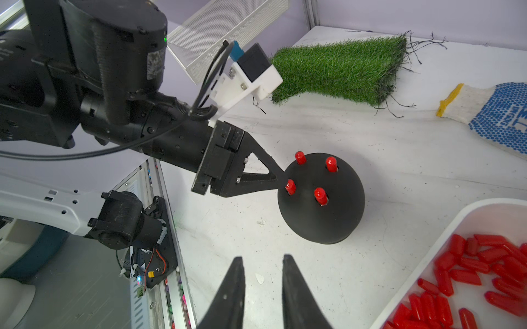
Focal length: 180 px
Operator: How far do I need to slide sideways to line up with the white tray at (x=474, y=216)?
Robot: 0.233 meters right
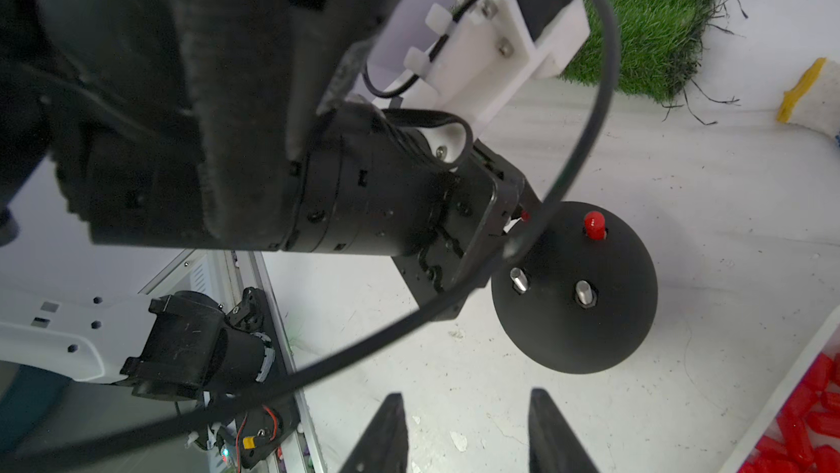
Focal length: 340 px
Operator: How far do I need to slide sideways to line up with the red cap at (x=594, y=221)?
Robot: 0.079 meters right
